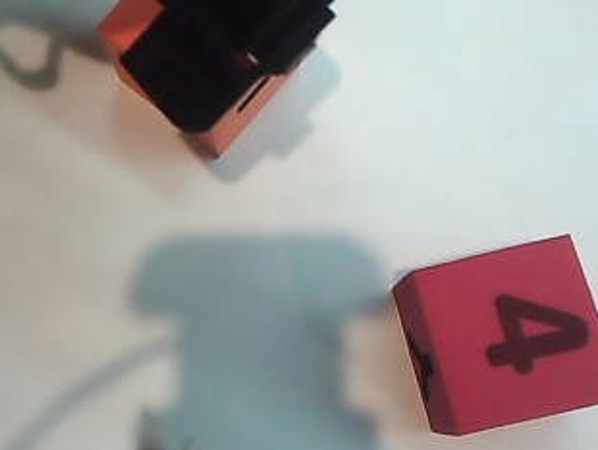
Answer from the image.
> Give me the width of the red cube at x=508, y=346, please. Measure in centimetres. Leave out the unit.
5.9
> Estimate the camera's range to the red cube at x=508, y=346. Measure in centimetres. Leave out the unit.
26.2
